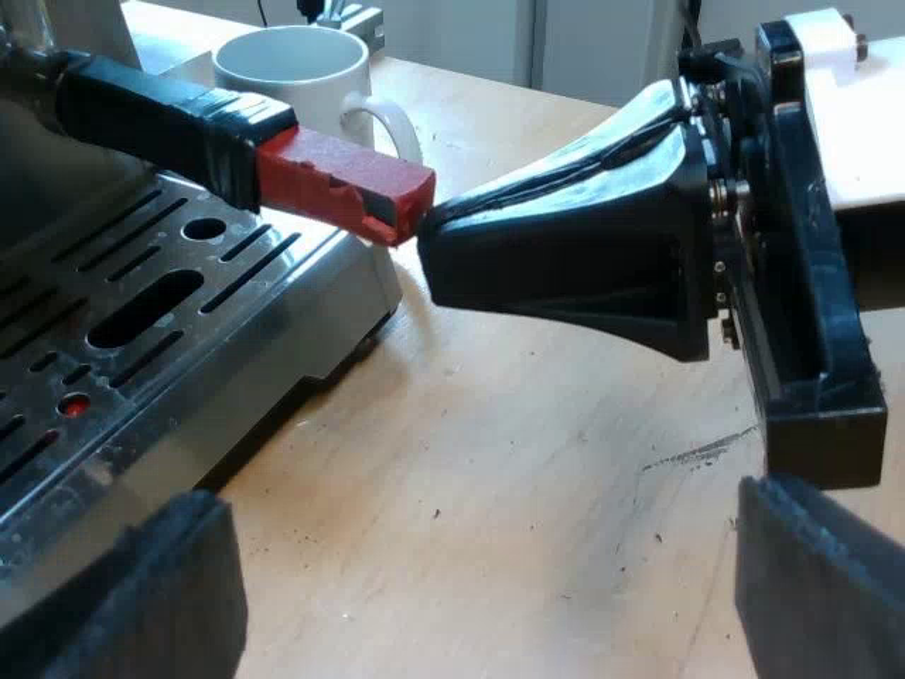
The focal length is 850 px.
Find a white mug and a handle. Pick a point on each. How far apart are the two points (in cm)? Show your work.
White mug: pixel (308, 67), depth ≈ 48.5 cm
Handle: pixel (388, 112), depth ≈ 43.0 cm
Difference across the image ≈ 6.4 cm
Depth difference = 48.5 - 43.0 = 5.5 cm
Distance = √(difference across the image² + depth difference²) = √(6.4² + 5.5²) = 8.4 cm
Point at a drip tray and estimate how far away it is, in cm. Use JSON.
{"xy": [161, 321], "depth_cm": 33.6}
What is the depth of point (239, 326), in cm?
33.4
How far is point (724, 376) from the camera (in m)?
0.403
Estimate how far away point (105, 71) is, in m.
0.264
